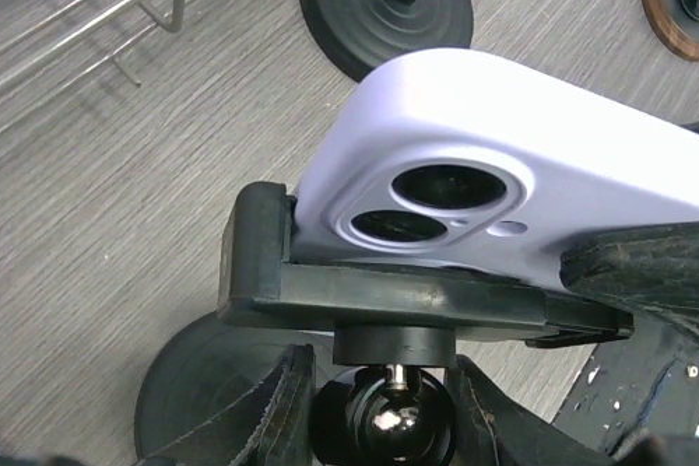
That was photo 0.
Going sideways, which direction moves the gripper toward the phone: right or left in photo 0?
right
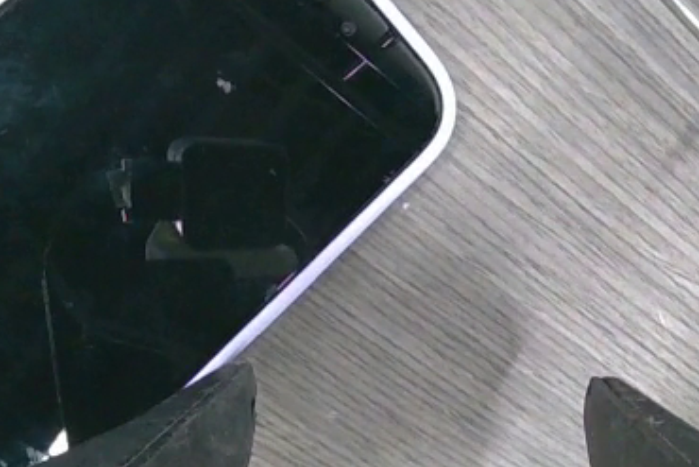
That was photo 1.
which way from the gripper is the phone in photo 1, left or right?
left
